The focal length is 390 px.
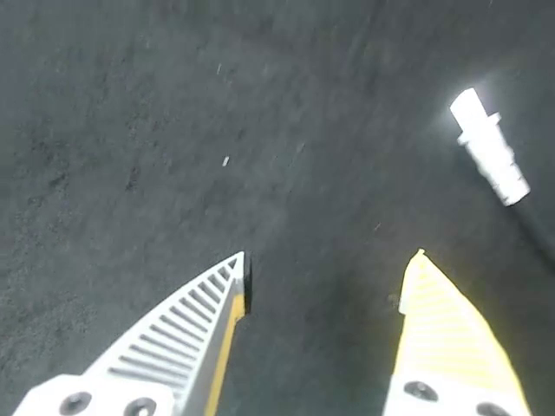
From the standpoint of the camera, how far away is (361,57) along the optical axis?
0.202 meters

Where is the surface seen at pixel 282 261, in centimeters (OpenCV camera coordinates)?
(0.7, 2.7, 18.0)

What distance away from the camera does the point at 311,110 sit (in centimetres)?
19.7

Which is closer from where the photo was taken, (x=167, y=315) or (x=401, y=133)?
(x=167, y=315)

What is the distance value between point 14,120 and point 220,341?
6.89 inches

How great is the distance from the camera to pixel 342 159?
0.624 ft

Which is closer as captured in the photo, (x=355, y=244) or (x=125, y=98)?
(x=355, y=244)

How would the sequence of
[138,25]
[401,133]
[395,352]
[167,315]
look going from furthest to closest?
1. [138,25]
2. [401,133]
3. [395,352]
4. [167,315]

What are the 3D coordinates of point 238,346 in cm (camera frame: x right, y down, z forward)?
(-1.3, 6.2, 17.2)

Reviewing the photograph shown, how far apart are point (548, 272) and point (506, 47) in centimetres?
11.3

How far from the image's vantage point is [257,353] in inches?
6.74

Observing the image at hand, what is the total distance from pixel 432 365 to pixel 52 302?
0.540ft

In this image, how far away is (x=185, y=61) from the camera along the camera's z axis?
0.678 ft

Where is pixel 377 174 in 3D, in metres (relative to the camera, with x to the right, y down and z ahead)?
(0.052, -0.014, 0.188)

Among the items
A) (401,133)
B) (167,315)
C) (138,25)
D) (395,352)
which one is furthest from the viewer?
(138,25)

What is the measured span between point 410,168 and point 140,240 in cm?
13.2

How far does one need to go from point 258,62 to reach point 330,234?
0.096 m

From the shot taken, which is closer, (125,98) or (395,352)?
(395,352)

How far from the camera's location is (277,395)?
0.548 feet

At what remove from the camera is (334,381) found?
16.8 centimetres

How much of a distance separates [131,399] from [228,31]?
0.187 metres

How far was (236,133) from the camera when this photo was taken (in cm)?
19.6

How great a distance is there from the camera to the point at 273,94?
200 millimetres
